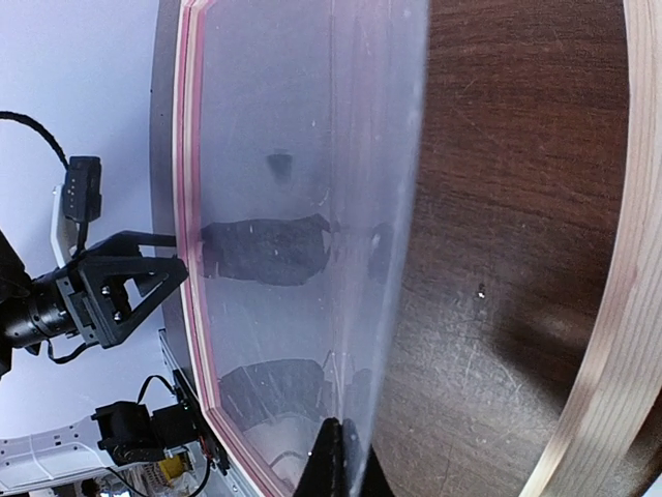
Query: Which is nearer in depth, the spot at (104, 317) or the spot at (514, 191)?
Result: The spot at (514, 191).
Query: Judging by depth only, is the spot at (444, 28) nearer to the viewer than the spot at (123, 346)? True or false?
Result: True.
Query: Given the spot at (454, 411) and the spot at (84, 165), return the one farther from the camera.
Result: The spot at (84, 165).
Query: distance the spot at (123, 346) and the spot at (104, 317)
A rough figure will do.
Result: ~46 cm.
